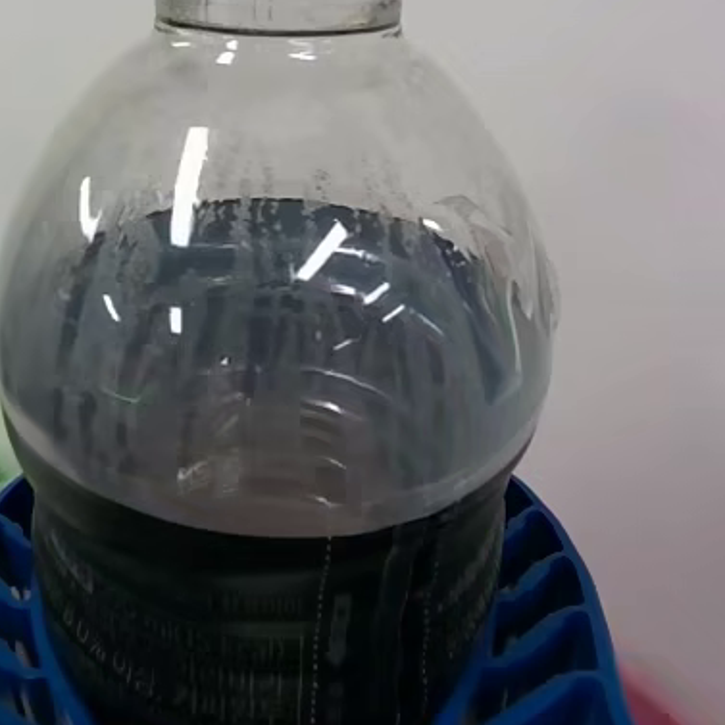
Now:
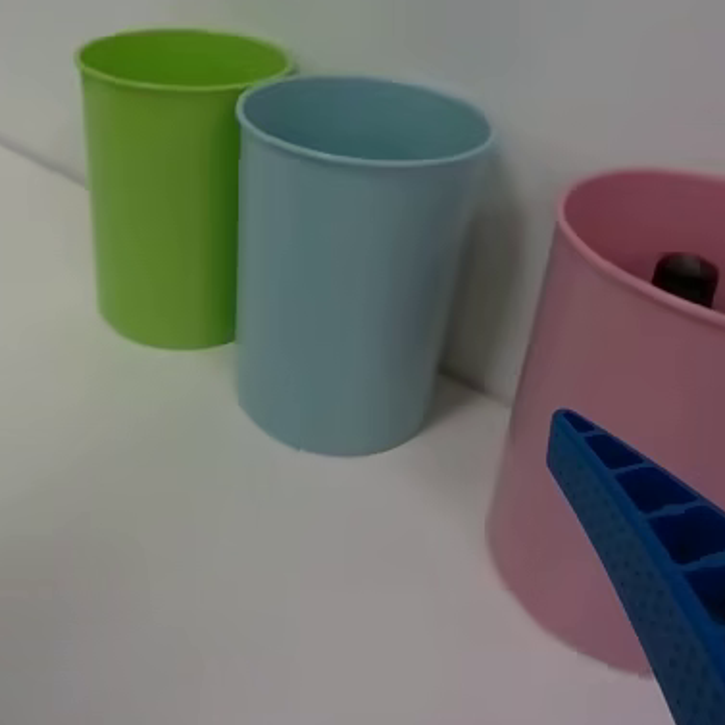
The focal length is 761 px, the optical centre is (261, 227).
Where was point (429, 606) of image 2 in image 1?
out of view
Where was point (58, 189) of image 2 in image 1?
out of view
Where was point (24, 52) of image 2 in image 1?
out of view
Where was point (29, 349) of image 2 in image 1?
out of view
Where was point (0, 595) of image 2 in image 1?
out of view
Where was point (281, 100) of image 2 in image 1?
out of view
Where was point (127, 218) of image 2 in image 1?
out of view
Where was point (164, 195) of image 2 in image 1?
out of view
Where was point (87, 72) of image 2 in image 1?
out of view
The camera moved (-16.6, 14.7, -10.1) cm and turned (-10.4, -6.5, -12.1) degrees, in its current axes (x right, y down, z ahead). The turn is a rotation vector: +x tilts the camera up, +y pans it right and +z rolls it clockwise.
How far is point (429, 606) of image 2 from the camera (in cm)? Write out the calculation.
Same point in image 1: out of view, so can't triangulate
Estimated depth ≈ 41.7 cm
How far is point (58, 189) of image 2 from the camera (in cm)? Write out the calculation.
Same point in image 1: out of view, so can't triangulate
Estimated depth ≈ 85.9 cm
